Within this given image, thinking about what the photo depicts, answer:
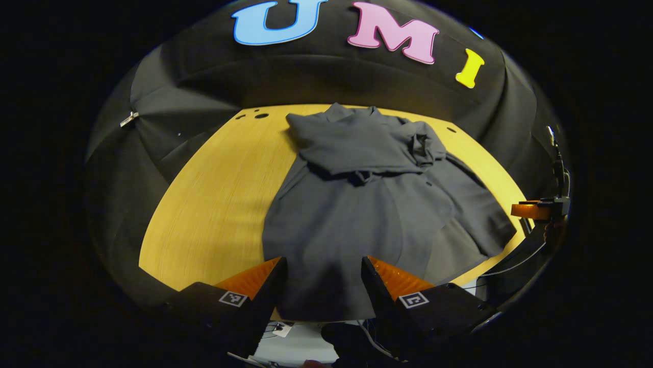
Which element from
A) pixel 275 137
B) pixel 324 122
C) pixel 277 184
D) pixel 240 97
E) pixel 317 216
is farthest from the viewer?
pixel 240 97

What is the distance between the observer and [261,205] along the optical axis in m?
0.234

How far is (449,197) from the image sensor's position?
0.228m

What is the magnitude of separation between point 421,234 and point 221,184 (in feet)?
1.132

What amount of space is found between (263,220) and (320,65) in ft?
1.937

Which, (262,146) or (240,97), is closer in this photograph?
(262,146)

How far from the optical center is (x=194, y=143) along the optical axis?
0.524m

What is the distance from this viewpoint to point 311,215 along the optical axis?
0.216 meters

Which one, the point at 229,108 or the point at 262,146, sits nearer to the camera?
the point at 262,146

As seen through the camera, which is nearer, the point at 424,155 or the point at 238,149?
the point at 424,155

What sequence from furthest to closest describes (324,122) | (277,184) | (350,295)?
(324,122) → (277,184) → (350,295)

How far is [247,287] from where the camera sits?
78 mm

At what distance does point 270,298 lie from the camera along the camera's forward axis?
8.0cm

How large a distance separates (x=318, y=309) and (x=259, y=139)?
1.379 ft

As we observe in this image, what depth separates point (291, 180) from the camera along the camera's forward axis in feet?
0.872

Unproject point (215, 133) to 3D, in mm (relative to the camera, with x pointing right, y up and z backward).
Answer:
(-365, 204, -426)

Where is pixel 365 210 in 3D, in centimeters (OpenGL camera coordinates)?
(5.5, -3.6, -22.0)

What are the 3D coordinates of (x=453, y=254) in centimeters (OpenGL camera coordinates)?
(17.9, -10.6, -15.8)

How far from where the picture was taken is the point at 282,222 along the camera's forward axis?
0.682 ft

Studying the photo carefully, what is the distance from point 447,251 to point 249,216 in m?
0.291

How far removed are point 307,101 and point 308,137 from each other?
40.7cm

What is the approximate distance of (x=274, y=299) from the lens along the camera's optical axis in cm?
8.7

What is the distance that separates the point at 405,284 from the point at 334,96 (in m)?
0.687
